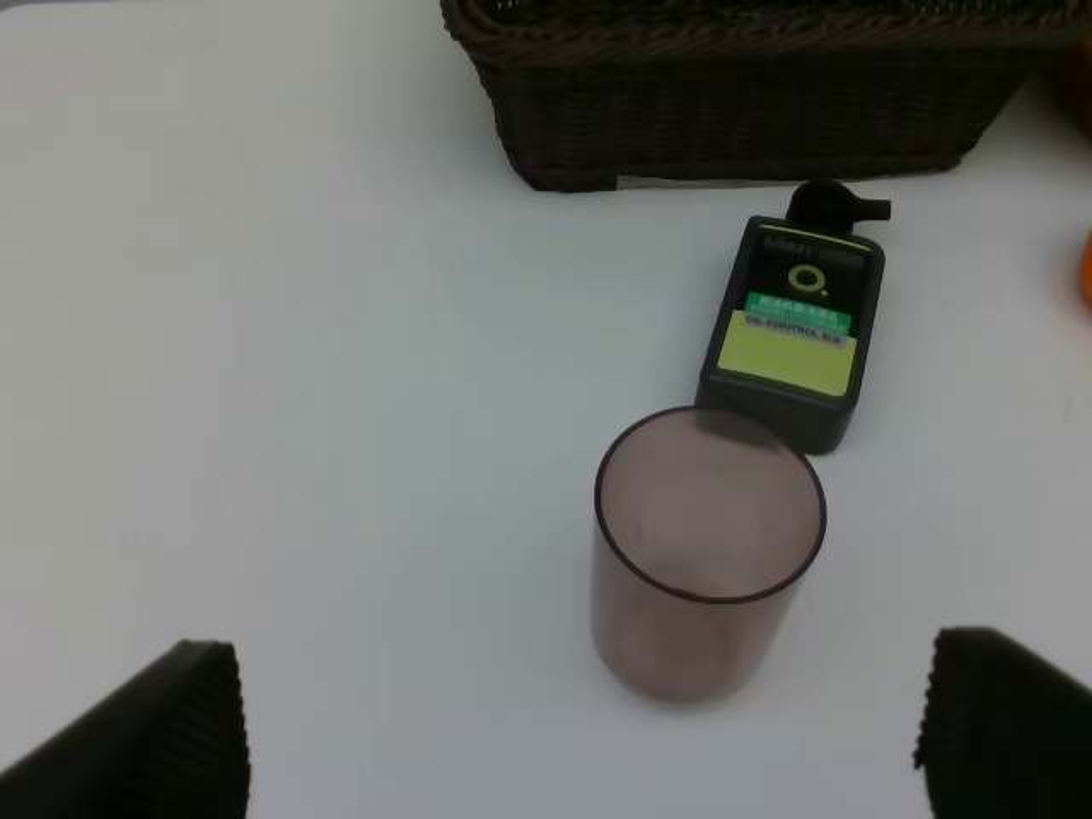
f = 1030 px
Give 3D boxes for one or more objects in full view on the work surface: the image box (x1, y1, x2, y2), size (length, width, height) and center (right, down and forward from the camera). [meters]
brown translucent cup: [592, 408, 826, 703]; [0.069, 0.066, 0.106]; [0.048, 0.057, 0.348] m

